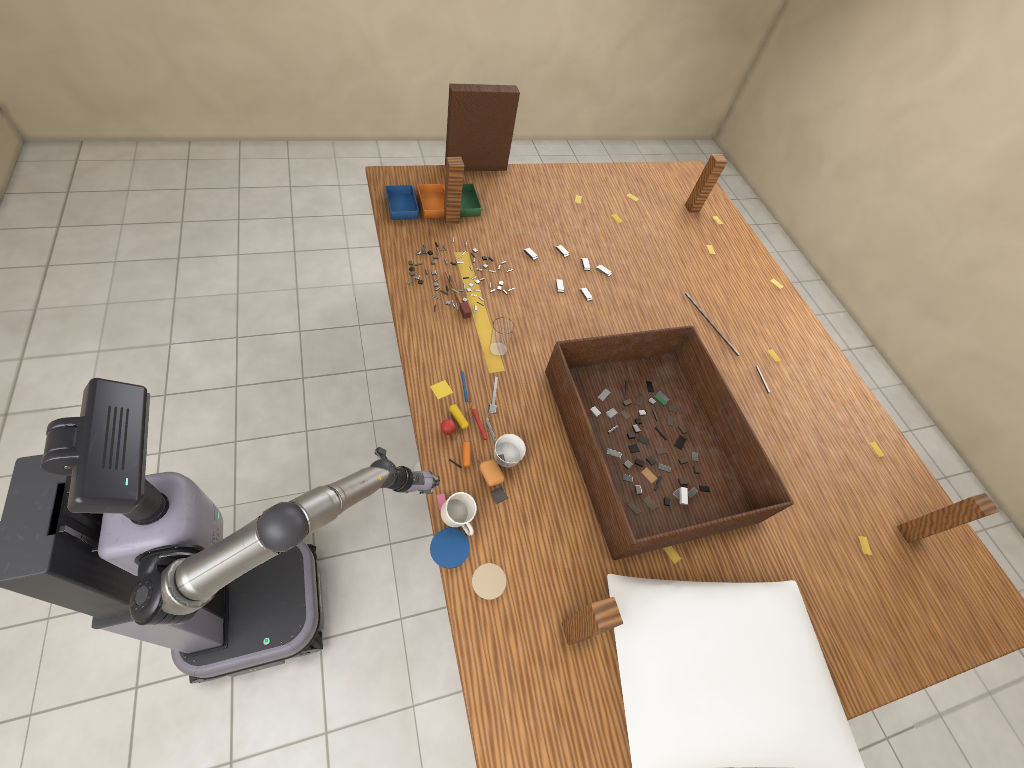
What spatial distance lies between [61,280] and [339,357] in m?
1.471

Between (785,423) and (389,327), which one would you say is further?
(389,327)

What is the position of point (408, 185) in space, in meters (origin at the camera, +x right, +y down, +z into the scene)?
(-0.461, -0.885, 2.243)

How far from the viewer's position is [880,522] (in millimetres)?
1734

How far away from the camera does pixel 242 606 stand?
1702 millimetres

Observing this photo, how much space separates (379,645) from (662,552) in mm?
1142

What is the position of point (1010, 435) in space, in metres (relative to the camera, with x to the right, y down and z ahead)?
(2.636, 0.272, 2.660)

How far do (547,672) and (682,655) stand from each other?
348 millimetres

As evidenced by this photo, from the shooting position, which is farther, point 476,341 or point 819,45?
point 819,45

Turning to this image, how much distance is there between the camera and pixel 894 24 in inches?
115.19

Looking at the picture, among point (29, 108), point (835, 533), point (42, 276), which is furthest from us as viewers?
point (29, 108)

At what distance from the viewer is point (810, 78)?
3.477 m

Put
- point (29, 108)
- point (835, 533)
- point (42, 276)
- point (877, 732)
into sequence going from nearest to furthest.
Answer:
1. point (835, 533)
2. point (877, 732)
3. point (42, 276)
4. point (29, 108)

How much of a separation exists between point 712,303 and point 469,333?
1.097m

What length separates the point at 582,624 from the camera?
123.2cm

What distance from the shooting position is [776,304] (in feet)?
7.453

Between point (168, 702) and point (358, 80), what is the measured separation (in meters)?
3.449

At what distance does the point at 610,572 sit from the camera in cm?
149.0

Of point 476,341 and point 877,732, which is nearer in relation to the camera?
point 476,341

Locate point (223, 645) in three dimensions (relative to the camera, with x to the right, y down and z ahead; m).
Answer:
(-0.932, 0.845, 1.625)

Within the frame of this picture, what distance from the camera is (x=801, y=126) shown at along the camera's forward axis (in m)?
3.593

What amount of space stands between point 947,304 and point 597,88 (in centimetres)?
269.7

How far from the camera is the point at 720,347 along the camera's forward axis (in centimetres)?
206.8
